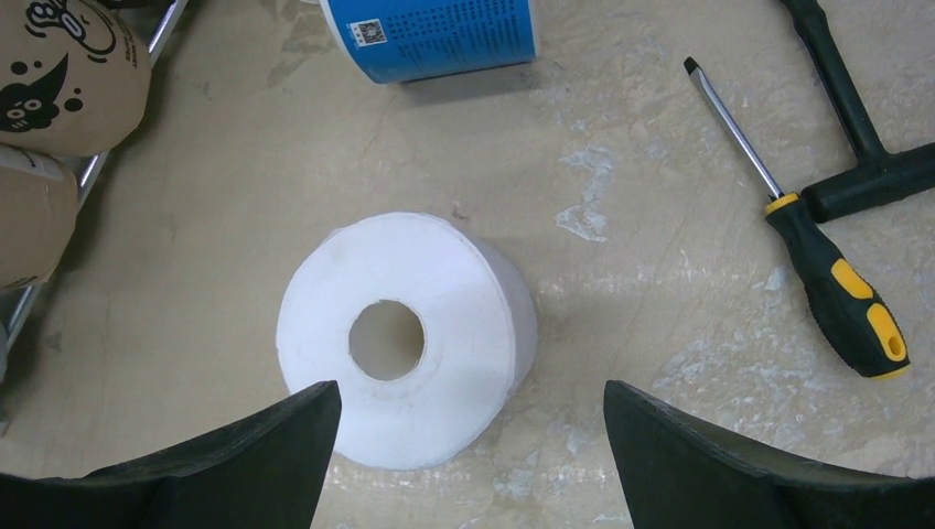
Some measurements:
The distance from the fingertips to the white roll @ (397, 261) is 0.081 meters.
The left/right gap between the gripper fingers and the yellow-black screwdriver measures 0.188 meters to the right.
